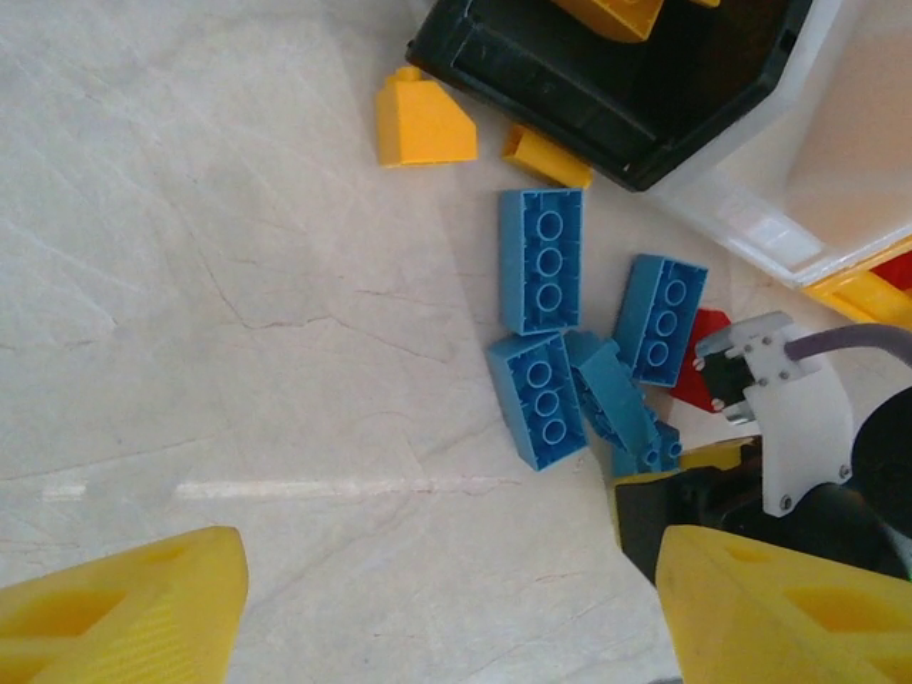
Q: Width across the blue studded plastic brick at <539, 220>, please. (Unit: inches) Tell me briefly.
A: My estimate is 1.4 inches.
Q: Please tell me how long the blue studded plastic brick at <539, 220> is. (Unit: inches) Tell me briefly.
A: It's about 2.5 inches long.
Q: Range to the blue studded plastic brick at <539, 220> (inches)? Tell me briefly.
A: Estimated at 9.6 inches.
